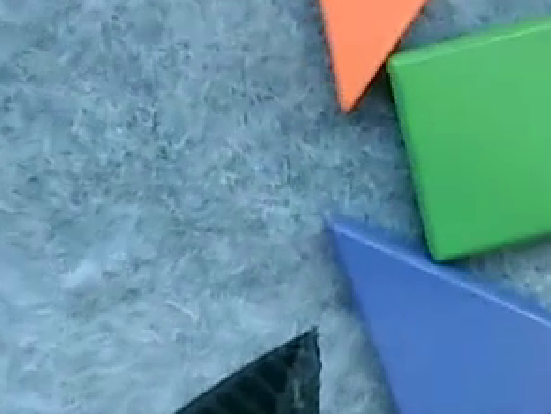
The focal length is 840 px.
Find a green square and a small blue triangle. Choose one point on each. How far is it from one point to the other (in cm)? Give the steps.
Green square: pixel (510, 109), depth ≈ 13.4 cm
Small blue triangle: pixel (480, 364), depth ≈ 14.4 cm
Offset across the image ≈ 4.2 cm
Depth offset = 14.4 − 13.4 = 1.0 cm
Distance = √(offset across the image² + depth offset²) = √(4.2² + 1.0²) = 4.3 cm
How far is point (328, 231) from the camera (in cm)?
14.1
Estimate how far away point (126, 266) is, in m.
0.150
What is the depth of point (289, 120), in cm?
14.4
